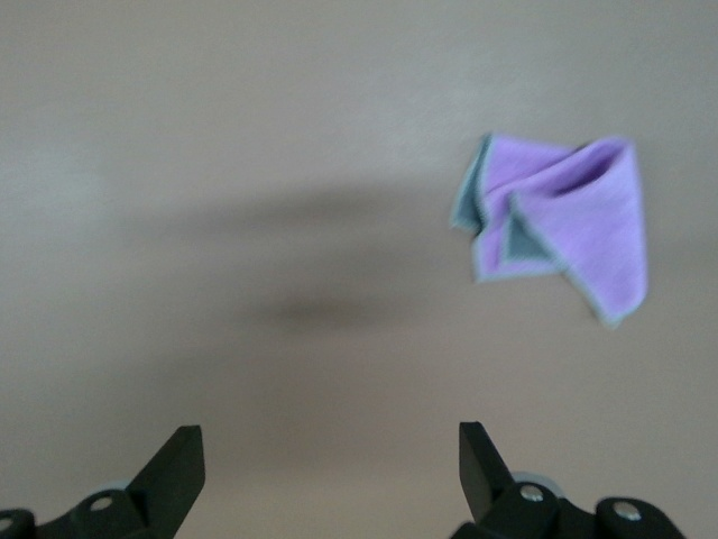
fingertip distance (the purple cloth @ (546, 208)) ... 29.2 centimeters
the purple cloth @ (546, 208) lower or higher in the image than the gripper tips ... higher
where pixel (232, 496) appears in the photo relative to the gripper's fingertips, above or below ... below
